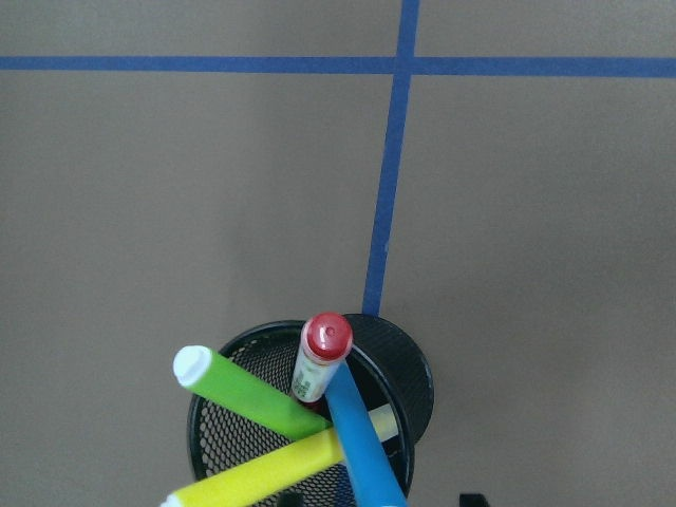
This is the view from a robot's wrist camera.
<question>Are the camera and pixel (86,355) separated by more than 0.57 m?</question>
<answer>no</answer>
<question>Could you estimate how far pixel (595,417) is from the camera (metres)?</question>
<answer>approx. 0.24 m</answer>
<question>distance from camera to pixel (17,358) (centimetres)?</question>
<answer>approx. 35 cm</answer>
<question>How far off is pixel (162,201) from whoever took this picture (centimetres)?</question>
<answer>approx. 32 cm</answer>
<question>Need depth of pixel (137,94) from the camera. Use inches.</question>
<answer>approx. 13 in</answer>
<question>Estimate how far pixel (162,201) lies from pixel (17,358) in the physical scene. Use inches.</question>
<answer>approx. 6 in</answer>
